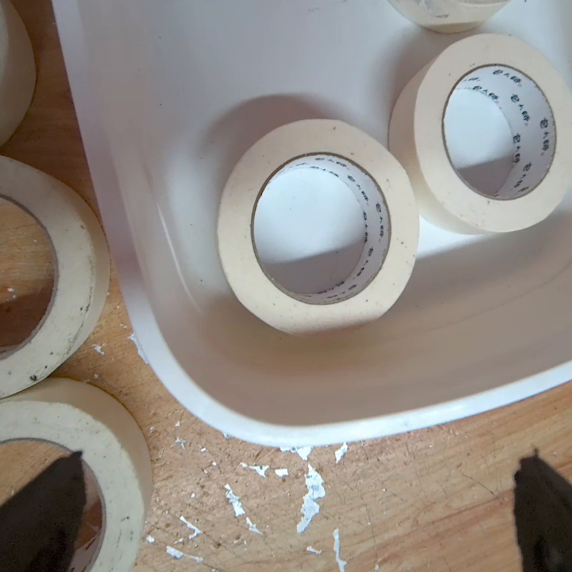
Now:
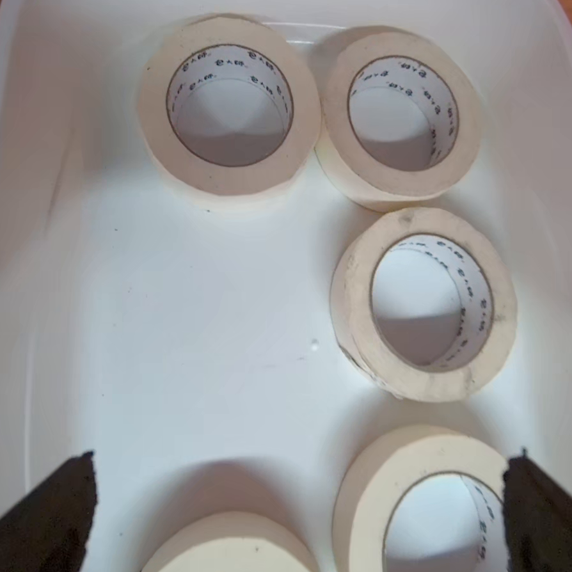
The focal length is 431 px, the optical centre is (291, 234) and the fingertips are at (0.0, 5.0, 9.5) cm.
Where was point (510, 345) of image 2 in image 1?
out of view
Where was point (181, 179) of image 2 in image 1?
out of view
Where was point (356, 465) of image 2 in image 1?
[406, 85]
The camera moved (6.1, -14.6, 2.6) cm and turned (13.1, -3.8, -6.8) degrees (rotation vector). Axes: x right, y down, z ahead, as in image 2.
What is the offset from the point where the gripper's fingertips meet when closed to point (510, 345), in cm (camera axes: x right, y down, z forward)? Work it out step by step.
Match in image 1: out of view, so can't triangulate
Depth ≈ 26.8 cm
Right of the camera ≈ 13.7 cm
Down from the camera ≈ 6.5 cm
Offset = (right, down, depth) - fingertips = (13.7, 6.5, 26.8) - (0.0, 5.0, 9.5) = (13.7, 1.5, 17.3) cm
Between the fingers? no
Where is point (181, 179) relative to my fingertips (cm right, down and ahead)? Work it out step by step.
Match in image 1: out of view, so can't triangulate
Depth ≈ 26.2 cm
Right of the camera ≈ -6.7 cm
Down from the camera ≈ -3.1 cm
Offset = (right, down, depth) - fingertips = (-6.7, -3.1, 26.2) - (0.0, 5.0, 9.5) = (-6.7, -8.1, 16.7) cm
Between the fingers? no
